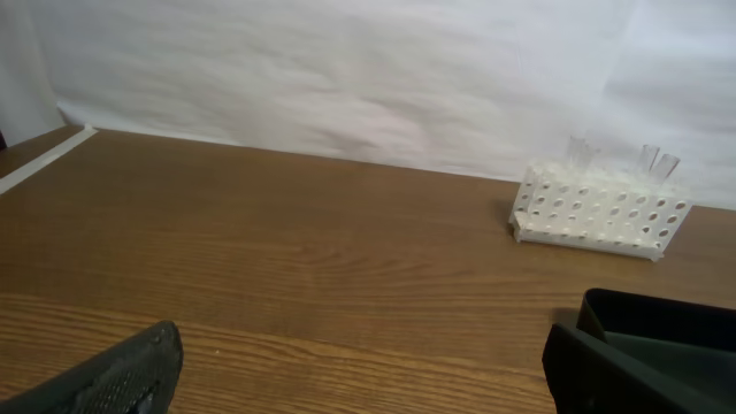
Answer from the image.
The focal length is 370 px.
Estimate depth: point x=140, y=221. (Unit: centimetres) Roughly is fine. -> roughly 43 cm
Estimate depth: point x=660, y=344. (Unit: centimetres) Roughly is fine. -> roughly 34 cm
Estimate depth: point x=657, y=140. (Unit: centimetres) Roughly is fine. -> roughly 57 cm
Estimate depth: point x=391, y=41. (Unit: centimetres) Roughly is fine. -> roughly 54 cm
